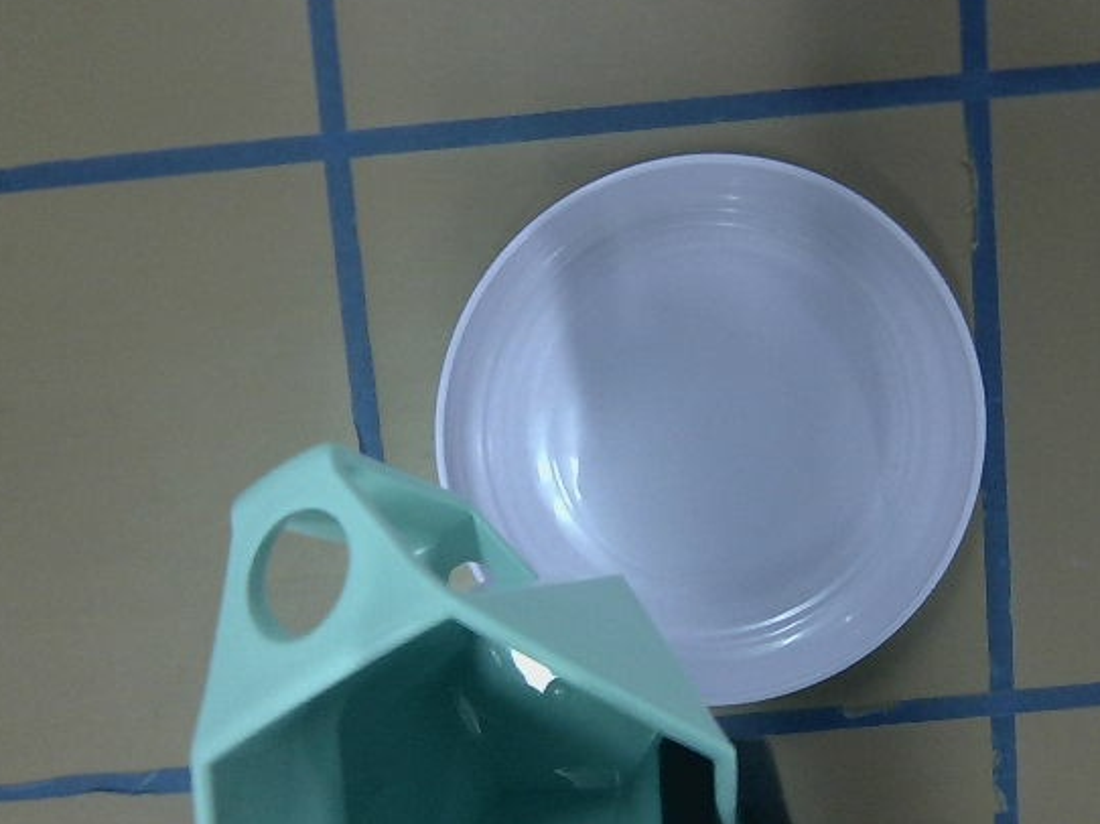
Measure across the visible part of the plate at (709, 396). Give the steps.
Physical span ~ 20.0 cm
Edges: (512, 241), (943, 570)
Span in the image = sqrt((943 - 512)**2 + (570 - 241)**2) = 542 px
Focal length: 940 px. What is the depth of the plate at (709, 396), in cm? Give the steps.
Depth = focal length * physical span / span in the image = 940 * 20.0 / 542 = 34.7 cm
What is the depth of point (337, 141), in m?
0.355
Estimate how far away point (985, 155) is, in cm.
35.6
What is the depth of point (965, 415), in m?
0.350
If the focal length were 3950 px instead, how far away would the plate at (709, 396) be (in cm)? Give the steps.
Depth = focal length * physical span / span in the image = 3950 * 20.0 / 542 = 145.8 cm
